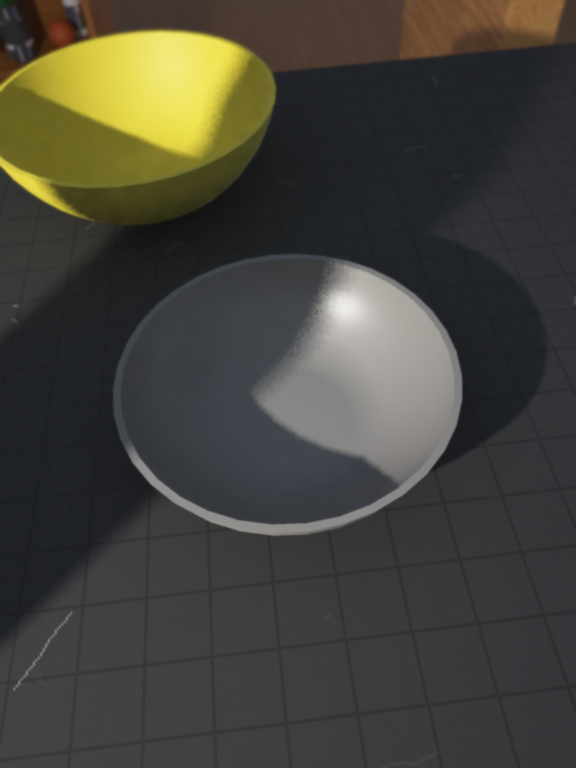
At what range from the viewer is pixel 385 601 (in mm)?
238

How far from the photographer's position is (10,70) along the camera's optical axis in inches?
62.61

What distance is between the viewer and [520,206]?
1.222 feet

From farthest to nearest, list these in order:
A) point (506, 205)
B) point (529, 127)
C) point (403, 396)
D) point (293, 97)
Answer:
point (293, 97)
point (529, 127)
point (506, 205)
point (403, 396)

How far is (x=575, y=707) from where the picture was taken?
21.3 cm

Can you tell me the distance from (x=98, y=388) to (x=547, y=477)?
0.681ft

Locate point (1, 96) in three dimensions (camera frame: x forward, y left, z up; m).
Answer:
(0.369, 0.167, 0.168)

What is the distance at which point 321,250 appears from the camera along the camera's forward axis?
35.7cm

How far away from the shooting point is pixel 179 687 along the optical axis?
0.731 feet

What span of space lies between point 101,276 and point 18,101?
5.03 inches

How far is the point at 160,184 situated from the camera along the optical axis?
1.024ft

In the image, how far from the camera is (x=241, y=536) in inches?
10.07

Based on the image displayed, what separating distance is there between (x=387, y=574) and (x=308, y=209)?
0.741ft

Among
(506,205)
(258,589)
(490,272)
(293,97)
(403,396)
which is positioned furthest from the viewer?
(293,97)

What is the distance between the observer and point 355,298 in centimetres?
29.8

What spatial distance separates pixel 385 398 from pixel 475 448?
0.045 meters

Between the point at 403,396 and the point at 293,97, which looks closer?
the point at 403,396

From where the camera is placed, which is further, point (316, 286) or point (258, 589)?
point (316, 286)

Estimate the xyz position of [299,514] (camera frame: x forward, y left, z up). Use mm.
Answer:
(245, -4, -51)

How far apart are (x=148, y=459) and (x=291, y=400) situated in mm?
75

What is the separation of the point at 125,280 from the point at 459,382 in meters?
0.195

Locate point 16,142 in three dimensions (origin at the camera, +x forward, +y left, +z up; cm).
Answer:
(37.3, 16.0, 14.3)

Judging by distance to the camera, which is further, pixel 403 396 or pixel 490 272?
pixel 490 272
